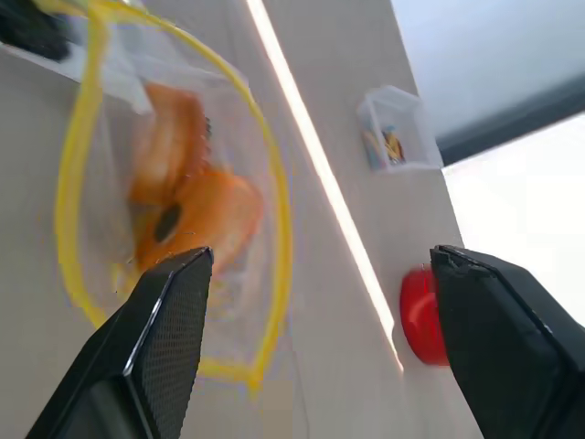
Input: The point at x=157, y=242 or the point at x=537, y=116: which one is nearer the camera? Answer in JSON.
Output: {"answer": "point at x=157, y=242"}
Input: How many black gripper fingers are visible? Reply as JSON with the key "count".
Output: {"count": 2}
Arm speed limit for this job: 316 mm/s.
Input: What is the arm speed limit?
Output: The arm speed limit is 316 mm/s.
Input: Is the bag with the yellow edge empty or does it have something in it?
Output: Something in it
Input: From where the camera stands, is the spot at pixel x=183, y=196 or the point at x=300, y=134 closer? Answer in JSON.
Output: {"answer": "spot at pixel x=183, y=196"}
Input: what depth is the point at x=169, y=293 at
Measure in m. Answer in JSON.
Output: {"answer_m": 0.071}
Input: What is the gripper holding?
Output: The gripper isn't holding anything.
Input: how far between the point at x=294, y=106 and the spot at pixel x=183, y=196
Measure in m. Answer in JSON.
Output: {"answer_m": 0.201}
